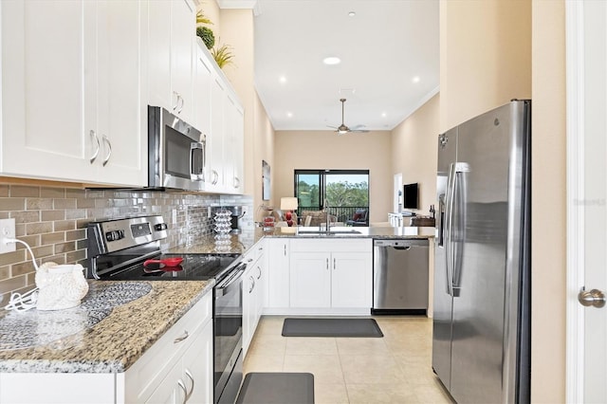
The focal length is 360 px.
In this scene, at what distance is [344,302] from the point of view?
377 cm

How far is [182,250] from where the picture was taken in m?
2.46

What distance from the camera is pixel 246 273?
264cm

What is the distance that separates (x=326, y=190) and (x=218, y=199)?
599cm

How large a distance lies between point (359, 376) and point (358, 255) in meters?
1.40

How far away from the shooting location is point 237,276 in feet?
7.01

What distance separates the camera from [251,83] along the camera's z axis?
13.0 feet

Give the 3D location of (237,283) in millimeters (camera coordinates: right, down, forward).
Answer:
(-396, 487, 2156)

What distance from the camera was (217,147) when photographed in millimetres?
2801

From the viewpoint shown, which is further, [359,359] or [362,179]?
[362,179]

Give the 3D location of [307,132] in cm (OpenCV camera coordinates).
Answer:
(12, -188, 969)

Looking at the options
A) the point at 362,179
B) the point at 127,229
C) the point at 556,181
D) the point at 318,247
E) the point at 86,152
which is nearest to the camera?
the point at 86,152

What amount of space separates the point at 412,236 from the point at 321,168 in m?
6.11

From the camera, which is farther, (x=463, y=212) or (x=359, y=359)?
(x=359, y=359)

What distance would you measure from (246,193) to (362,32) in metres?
2.36

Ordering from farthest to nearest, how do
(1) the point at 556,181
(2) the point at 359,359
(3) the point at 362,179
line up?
(3) the point at 362,179, (2) the point at 359,359, (1) the point at 556,181

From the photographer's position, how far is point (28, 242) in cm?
128

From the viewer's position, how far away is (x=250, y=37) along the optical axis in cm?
384

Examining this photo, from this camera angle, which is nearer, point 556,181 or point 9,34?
point 9,34

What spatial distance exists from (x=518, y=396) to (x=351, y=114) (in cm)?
708

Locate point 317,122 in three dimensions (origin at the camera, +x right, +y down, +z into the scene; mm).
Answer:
(344, -1979, 8961)

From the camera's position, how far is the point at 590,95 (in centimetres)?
123

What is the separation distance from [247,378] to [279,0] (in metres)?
3.42
